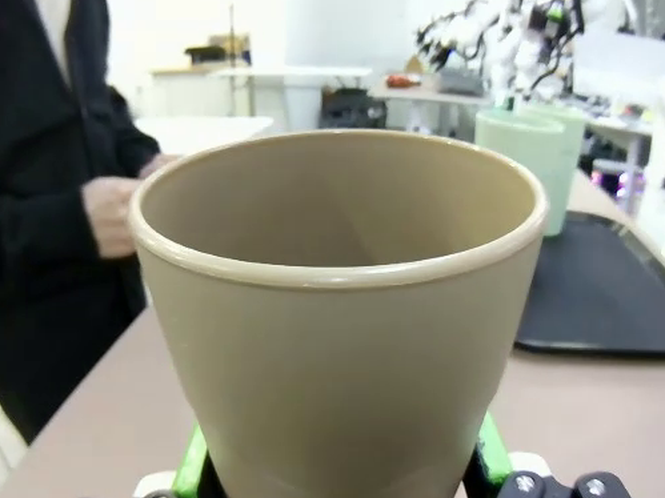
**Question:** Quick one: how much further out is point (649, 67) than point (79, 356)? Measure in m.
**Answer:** It's 1.299 m deeper.

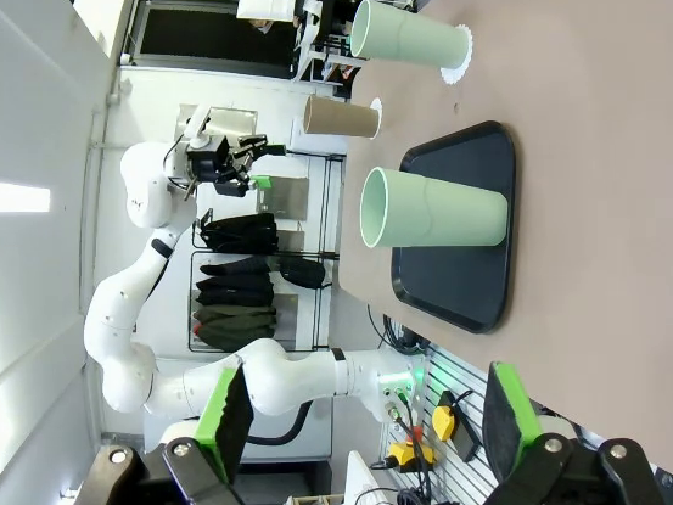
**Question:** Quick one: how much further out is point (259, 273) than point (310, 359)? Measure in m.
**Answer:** It's 3.027 m deeper.

